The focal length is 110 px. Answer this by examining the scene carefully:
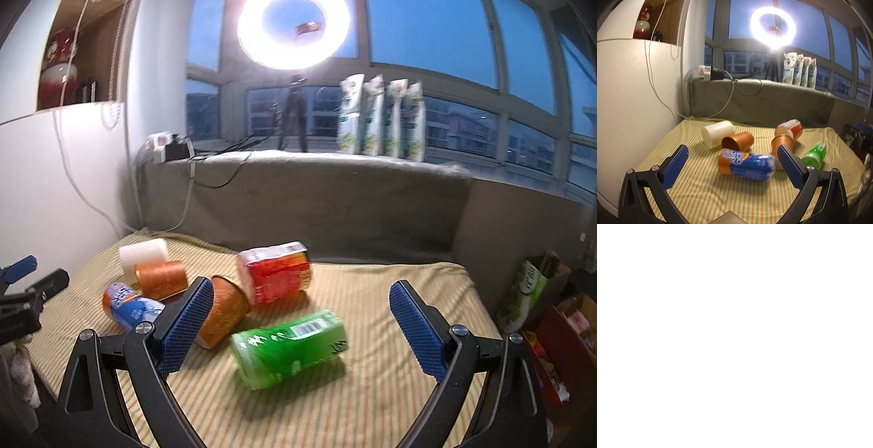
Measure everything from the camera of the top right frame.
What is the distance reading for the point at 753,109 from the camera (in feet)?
1.61

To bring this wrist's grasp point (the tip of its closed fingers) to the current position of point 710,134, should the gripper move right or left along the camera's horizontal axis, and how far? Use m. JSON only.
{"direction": "left", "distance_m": 0.063}

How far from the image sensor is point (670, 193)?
157 mm

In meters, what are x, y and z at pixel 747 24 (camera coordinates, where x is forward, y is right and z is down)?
(0.931, 0.173, -1.096)

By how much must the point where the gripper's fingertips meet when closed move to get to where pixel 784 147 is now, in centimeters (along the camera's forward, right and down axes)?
(-3.5, 5.3, -0.1)

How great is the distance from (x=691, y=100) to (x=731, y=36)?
1001 millimetres

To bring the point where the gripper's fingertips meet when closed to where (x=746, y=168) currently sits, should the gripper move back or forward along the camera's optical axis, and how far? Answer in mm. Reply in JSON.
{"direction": "forward", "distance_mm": 69}

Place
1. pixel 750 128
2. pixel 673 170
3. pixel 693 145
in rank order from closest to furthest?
pixel 673 170 < pixel 693 145 < pixel 750 128

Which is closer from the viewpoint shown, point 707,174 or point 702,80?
point 707,174

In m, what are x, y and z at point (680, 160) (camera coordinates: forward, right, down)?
(0.086, -0.049, 0.044)

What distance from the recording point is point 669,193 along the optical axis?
154 mm

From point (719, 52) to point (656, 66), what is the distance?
939mm

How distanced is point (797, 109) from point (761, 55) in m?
0.92

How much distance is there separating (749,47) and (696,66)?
756mm

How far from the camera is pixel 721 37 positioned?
0.99m

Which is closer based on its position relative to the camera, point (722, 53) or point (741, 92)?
point (741, 92)

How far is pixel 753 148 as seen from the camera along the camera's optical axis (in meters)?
0.33

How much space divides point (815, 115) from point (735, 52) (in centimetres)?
107.6

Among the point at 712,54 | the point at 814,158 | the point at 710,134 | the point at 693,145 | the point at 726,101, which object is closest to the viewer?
the point at 814,158

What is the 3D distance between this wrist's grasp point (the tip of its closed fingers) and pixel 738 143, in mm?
139

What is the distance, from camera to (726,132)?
1.072ft

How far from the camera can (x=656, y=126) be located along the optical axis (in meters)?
0.35

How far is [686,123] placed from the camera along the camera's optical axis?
0.46 meters

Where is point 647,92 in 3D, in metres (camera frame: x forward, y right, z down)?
(0.287, -0.311, -0.079)

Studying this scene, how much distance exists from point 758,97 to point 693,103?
1.064 feet

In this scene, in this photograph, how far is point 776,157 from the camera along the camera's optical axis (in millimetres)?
235

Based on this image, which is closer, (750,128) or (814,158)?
(814,158)
